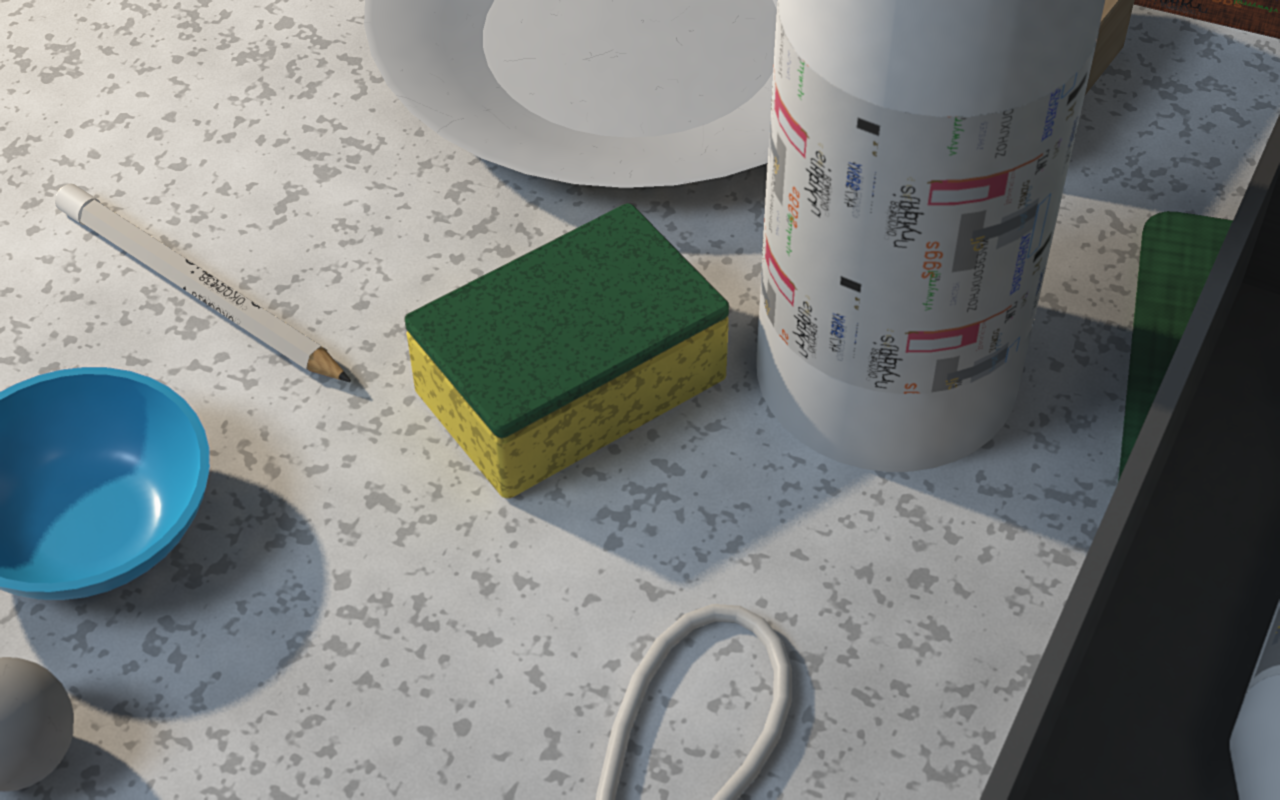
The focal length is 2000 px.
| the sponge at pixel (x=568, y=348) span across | 2.7in. |
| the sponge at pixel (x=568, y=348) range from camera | 24.7in. |
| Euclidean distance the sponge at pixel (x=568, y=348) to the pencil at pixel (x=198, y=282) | 5.6in. |
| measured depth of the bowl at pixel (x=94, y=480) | 25.2in. |
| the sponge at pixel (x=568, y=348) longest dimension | 3.8in. |
